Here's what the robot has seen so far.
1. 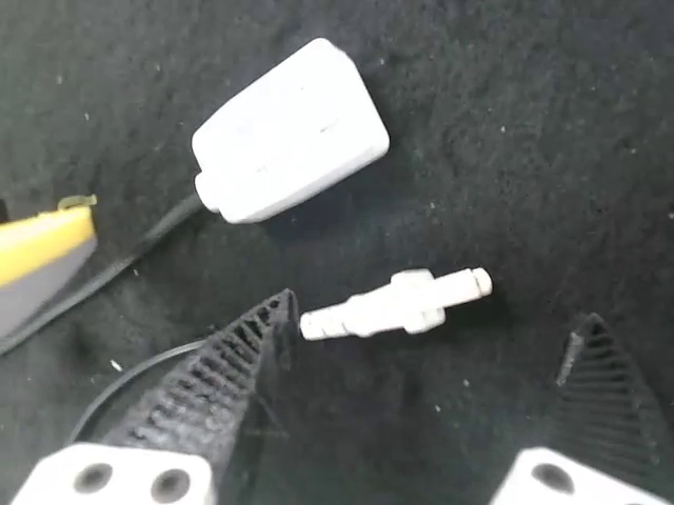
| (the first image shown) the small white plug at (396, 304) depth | 121 mm |
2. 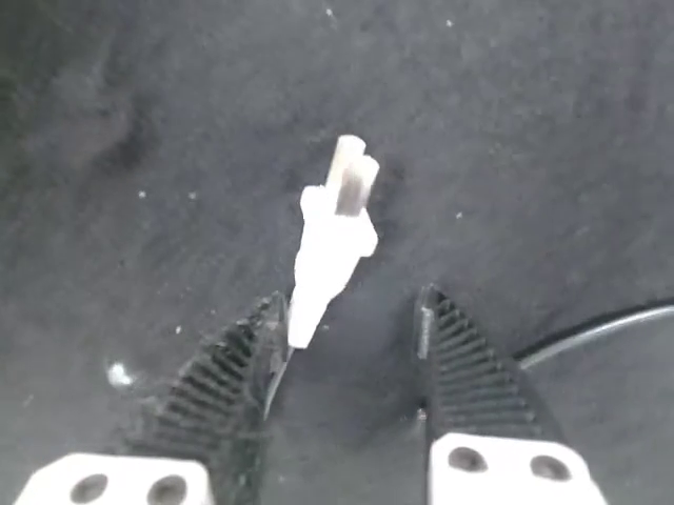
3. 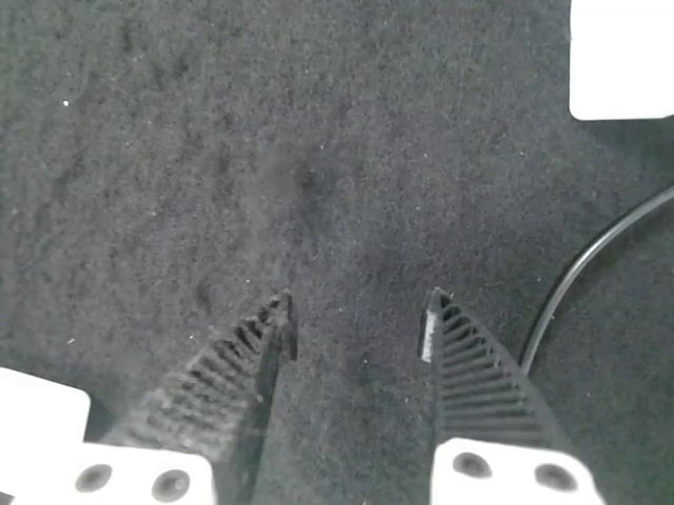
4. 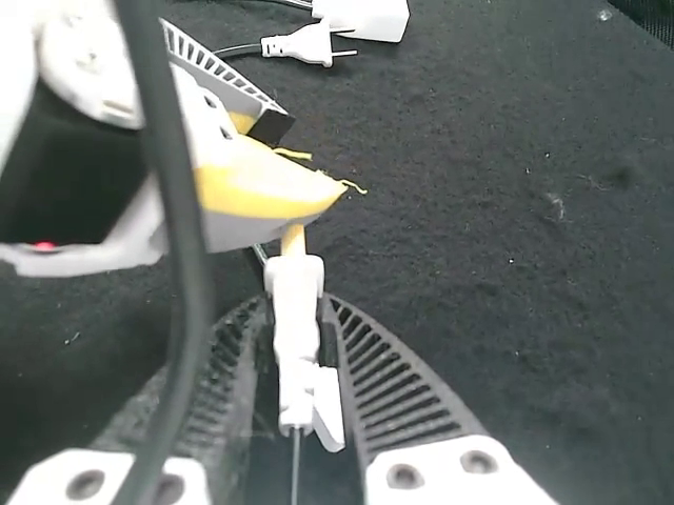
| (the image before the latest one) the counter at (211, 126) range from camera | 151 mm |
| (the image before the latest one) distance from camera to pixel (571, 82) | 140 mm |
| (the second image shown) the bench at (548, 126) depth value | 115 mm |
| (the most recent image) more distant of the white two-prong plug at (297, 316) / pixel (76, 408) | Pixel (76, 408) |
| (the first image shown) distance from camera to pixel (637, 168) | 116 mm |
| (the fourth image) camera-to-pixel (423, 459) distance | 77 mm |
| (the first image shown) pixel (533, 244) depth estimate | 124 mm |
